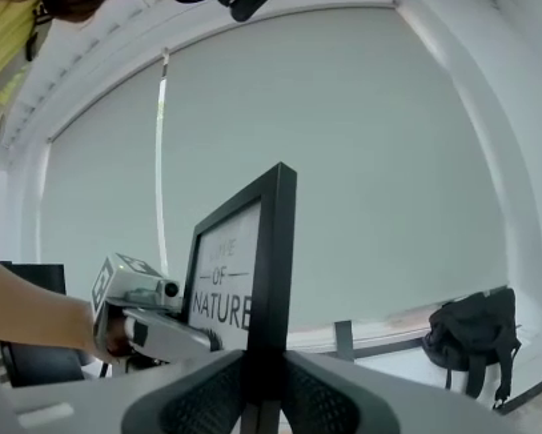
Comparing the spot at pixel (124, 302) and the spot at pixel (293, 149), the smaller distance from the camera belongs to the spot at pixel (124, 302).
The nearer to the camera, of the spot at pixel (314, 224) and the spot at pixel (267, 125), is the spot at pixel (314, 224).
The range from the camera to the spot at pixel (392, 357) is 68.8cm.
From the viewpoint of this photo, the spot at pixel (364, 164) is 82.8cm away.
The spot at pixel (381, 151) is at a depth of 82.6cm.
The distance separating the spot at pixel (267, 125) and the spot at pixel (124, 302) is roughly 95.0cm.
